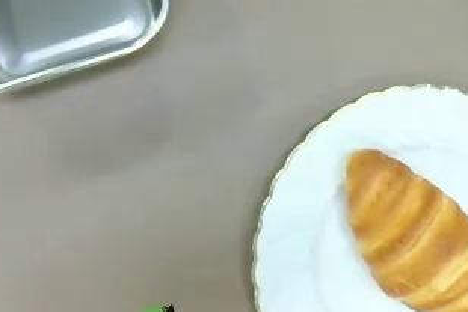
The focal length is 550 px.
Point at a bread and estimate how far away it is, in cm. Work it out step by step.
Pixel: (420, 246)
Endpoints: (367, 263), (466, 214)
Apparent span = √((466 − 367)² + (263 − 214)²) = 110 px
True span ≈ 6.7 cm
Depth = focal length × true span / apparent span = 550 × 6.7 / 110 = 33.5 cm
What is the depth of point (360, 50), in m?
0.347
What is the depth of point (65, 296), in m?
0.319
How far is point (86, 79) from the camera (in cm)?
31.7
